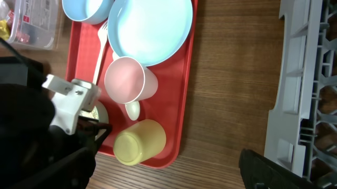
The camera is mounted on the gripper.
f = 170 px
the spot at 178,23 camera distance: 334 mm
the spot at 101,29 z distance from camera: 378 mm
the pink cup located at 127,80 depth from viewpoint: 323 mm
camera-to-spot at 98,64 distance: 386 mm
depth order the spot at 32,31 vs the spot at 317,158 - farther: the spot at 32,31
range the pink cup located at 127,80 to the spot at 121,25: 140 mm
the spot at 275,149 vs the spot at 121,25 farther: the spot at 121,25
